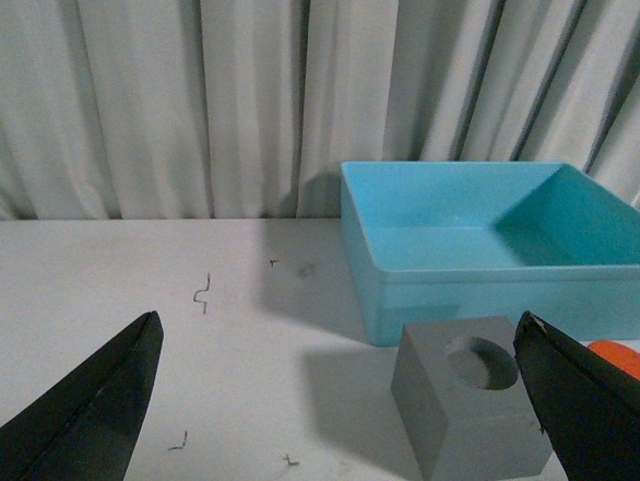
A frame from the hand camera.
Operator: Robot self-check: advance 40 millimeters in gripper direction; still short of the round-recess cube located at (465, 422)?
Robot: Yes
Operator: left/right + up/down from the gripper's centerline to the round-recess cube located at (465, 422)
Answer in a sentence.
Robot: The offset is 102 millimeters to the right and 175 millimeters down.
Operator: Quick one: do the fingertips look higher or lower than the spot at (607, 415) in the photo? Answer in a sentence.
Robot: In the photo, the fingertips appear higher than the spot at (607, 415).
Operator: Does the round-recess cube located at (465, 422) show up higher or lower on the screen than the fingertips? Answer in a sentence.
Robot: The round-recess cube located at (465, 422) is lower in the photo.
